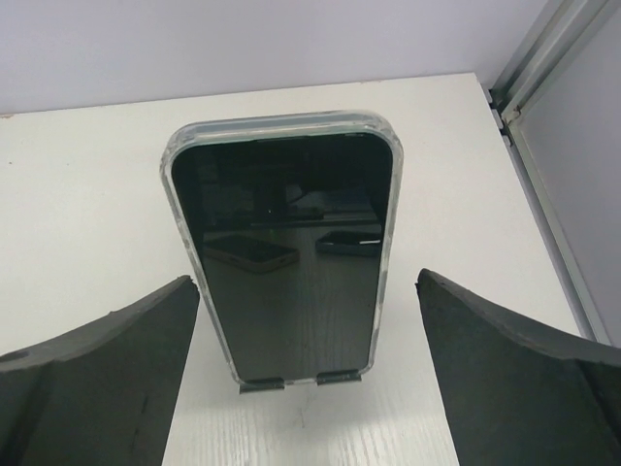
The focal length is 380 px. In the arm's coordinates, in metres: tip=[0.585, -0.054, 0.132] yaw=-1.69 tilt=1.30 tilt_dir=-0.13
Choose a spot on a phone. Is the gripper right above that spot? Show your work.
Phone: pixel (257, 256)
Spot straight below the gripper: (308, 284)
Offset right in the picture ~ -0.019 m
Offset up in the picture ~ 0.007 m
Picture right, in the arm's axes = (cos(yaw), sin(yaw)) = (cos(-1.69), sin(-1.69)) = (-0.119, -0.993)
Picture up, in the arm's axes = (-sin(yaw), cos(yaw)) = (0.993, -0.119)
Move = offset right * picture right + offset up * picture up = -0.019 * (-0.119, -0.993) + 0.007 * (0.993, -0.119) = (0.009, 0.018) m
Goal = tip + move = (0.585, -0.054) + (0.009, 0.018) = (0.594, -0.036) m
Length of the move = sqrt(0.009**2 + 0.018**2) = 0.02012 m
Lined up (within 0.02 m)? 0.02012 >= 0.02, so no
